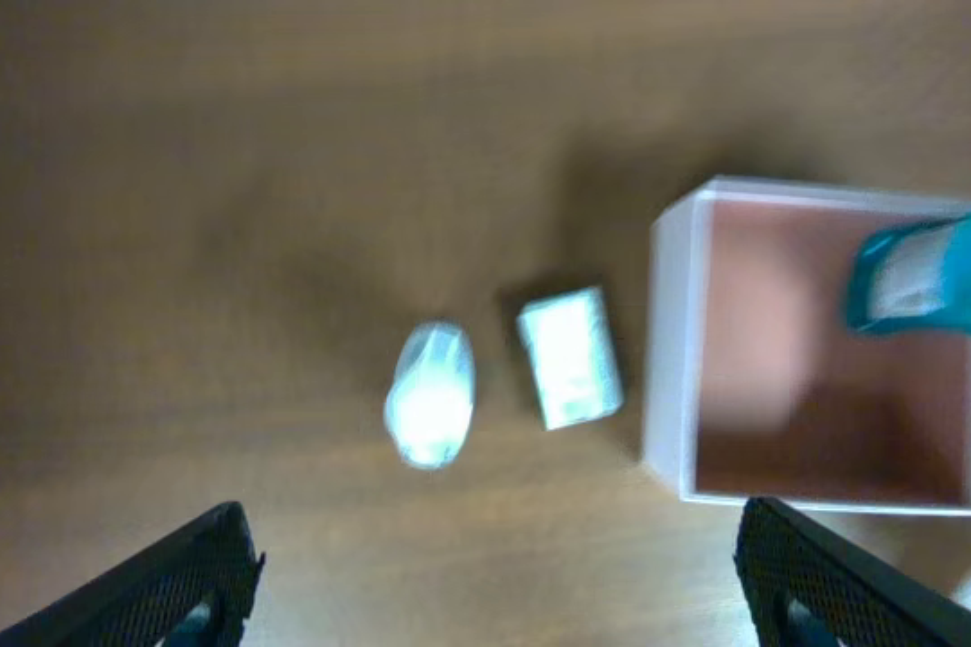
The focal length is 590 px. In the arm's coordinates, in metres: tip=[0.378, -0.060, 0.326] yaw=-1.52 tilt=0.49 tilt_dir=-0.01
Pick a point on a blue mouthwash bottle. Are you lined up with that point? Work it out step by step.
Blue mouthwash bottle: pixel (966, 275)
Where the gripper would land: (487, 387)
Error right in the image: about 0.267 m
Error up in the image: about 0.072 m
Image right, in the arm's axes = (cos(yaw), sin(yaw)) = (cos(-1.52), sin(-1.52)) = (0.051, -0.999)
Image up, in the arm's axes = (-sin(yaw), cos(yaw)) = (0.999, 0.051)
Move = error right * image right + error up * image up = 0.267 * (0.051, -0.999) + 0.072 * (0.999, 0.051) = (0.086, -0.263) m
Target = tip + move = (0.378, -0.060) + (0.086, -0.263) = (0.464, -0.323) m
Distance to move = sqrt(0.086^2 + (-0.263)^2) = 0.277 m
Lined up (within 0.02 m)? 0.277 >= 0.02, so no
